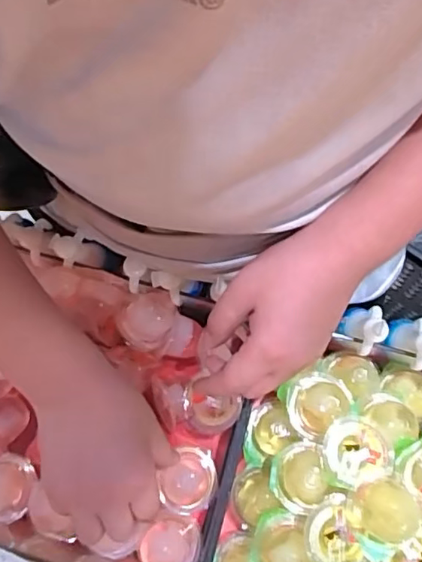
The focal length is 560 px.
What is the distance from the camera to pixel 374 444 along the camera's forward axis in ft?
1.514

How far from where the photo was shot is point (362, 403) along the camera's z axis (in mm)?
502

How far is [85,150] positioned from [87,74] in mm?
61

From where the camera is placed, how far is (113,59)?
24.9 centimetres

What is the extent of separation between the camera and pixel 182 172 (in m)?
0.303

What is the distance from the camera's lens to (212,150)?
0.284 meters

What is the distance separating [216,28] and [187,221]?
0.145 meters

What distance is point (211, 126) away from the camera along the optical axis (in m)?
0.270

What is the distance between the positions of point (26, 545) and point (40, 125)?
407 millimetres

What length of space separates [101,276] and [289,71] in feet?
1.093

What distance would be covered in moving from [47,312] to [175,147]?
0.168 metres

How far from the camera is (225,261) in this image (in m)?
0.427

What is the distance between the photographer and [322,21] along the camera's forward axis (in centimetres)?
21.3

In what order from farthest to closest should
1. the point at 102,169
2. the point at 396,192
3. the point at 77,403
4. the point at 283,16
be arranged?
the point at 77,403, the point at 396,192, the point at 102,169, the point at 283,16

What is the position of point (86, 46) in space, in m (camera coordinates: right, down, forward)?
(-0.055, -0.105, 0.243)

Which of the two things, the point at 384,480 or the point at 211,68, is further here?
the point at 384,480

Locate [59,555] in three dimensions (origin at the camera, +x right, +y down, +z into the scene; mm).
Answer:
(-140, 253, 534)

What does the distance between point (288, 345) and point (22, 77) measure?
0.228 m

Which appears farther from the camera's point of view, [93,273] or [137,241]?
[93,273]

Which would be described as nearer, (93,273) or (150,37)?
(150,37)

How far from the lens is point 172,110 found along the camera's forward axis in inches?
10.56

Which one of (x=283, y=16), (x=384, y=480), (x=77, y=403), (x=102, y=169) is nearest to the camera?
(x=283, y=16)

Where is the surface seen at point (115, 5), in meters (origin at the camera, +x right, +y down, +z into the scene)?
(-0.040, -0.114, 0.223)
